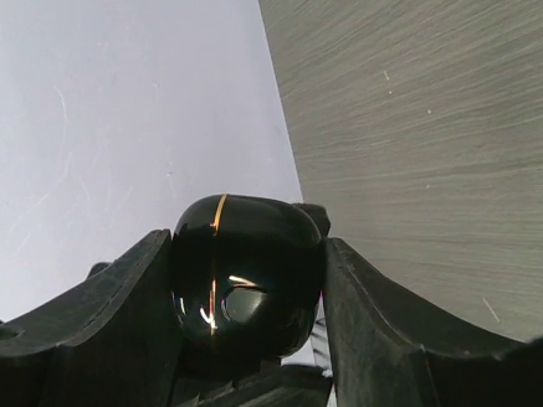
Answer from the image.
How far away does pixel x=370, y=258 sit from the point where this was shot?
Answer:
about 59.7 centimetres
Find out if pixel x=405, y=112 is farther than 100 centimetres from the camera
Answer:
nope
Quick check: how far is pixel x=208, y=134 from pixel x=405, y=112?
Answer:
about 33.9 centimetres
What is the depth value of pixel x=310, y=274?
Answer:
about 13.7 centimetres
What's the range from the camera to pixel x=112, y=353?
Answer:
about 8.4 centimetres
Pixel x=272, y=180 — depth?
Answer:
about 76.7 centimetres
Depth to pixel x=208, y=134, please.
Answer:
about 73.0 centimetres
